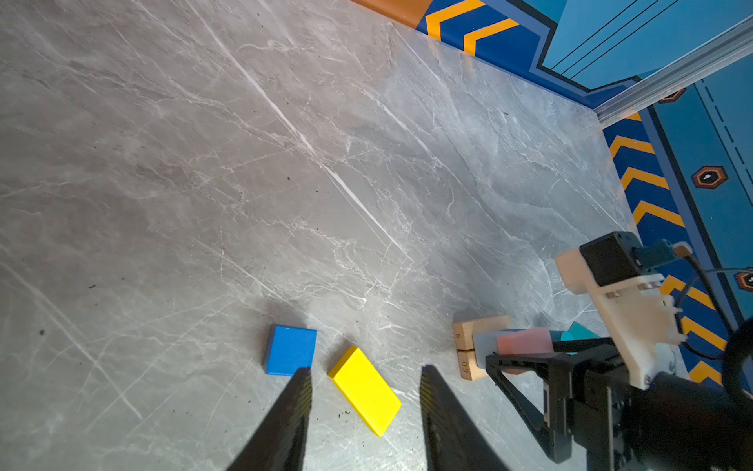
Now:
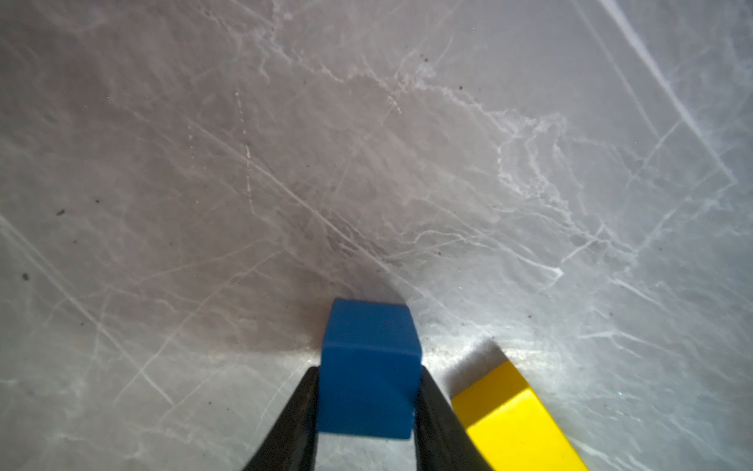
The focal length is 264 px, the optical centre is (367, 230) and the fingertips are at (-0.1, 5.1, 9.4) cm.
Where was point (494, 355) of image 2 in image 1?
[345, 344]
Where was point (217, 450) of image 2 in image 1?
[172, 453]
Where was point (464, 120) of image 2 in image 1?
[319, 240]
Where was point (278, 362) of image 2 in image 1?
[228, 369]
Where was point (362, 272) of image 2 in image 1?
[279, 308]
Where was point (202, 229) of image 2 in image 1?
[190, 291]
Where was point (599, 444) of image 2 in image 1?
[399, 386]
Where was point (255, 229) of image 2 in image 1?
[222, 289]
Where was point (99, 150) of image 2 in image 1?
[133, 251]
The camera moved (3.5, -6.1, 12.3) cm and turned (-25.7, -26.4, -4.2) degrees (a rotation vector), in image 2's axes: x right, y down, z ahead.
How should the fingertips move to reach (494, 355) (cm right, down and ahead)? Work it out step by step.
Match in image 1: (345, 344)
Lens distortion: small
Corrected for the turn = (345, 344) rotated by (25.7, 26.4, 4.2) degrees = (466, 223)
Disparity in y = 223 - 355 = -132 px
Pixels from centre = 223 - 230 = -7 px
Depth = (focal length * move down - pixels from centre * move ahead) / disparity = (264 * (-6.1) - (-7) * 12.3) / (-132) = (-1610.4 - (-86.1)) / (-132) = -1524.3 / (-132) = 11.5 cm
Right of the camera ~ 5.6 cm
Down from the camera ~ 5.1 cm
Offset = (right, down, depth) - fingertips = (5.6, 5.1, 11.5) - (-0.1, 5.1, 9.4) = (5.7, 0.0, 2.1) cm
Would the fingertips close on that exact spot? no
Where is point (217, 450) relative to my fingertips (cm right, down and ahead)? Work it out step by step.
Match in image 1: (172, 453)
Lens distortion: small
Corrected for the turn = (172, 453) rotated by (25.7, 26.4, 4.2) degrees = (333, 272)
Disparity in y = 272 - 450 = -178 px
Pixels from centre = 272 - 230 = 42 px
Depth = (focal length * move down - pixels from centre * move ahead) / disparity = (264 * (-6.1) - 42 * 12.3) / (-178) = (-1610.4 - 516.6) / (-178) = -2127 / (-178) = 11.9 cm
Right of the camera ~ -6.7 cm
Down from the camera ~ 9.2 cm
Offset = (right, down, depth) - fingertips = (-6.7, 9.2, 11.9) - (-0.1, 5.1, 9.4) = (-6.6, 4.1, 2.5) cm
Would the fingertips close on that exact spot? no
